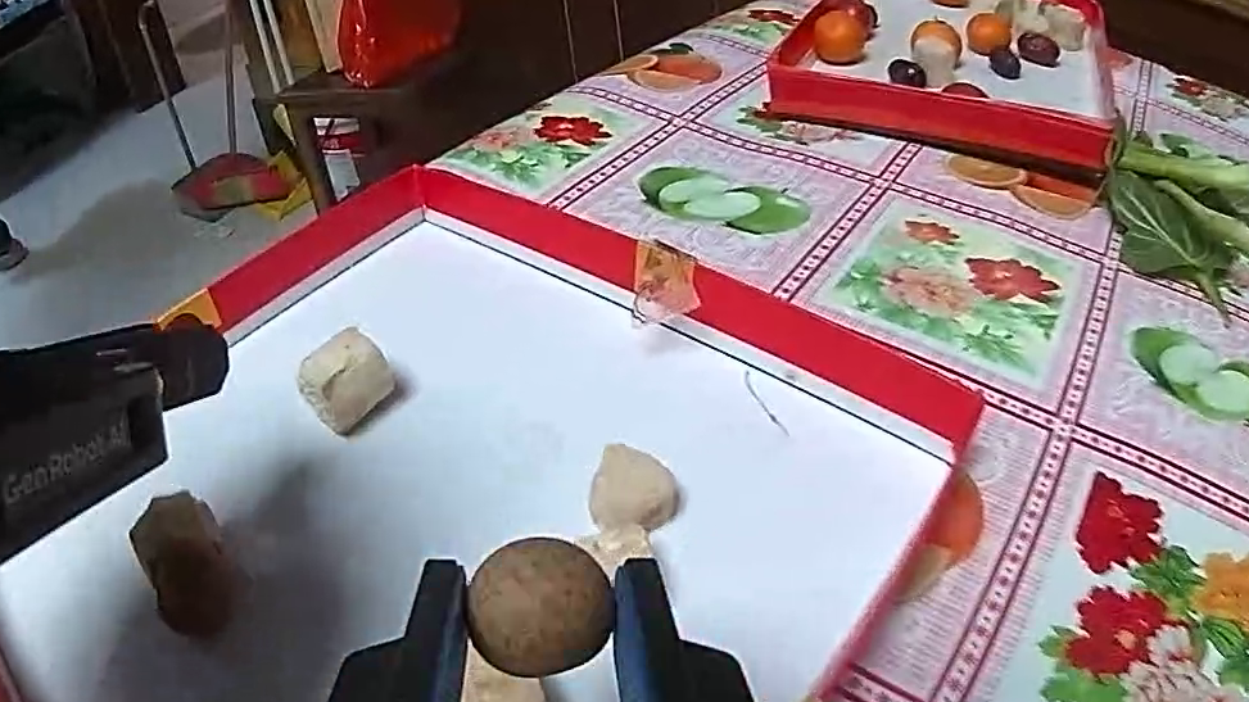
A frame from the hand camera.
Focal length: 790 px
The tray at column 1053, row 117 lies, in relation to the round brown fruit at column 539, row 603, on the right side of it in the image.
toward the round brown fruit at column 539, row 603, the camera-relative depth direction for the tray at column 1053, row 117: closer
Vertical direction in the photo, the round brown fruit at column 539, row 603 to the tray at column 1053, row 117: up.
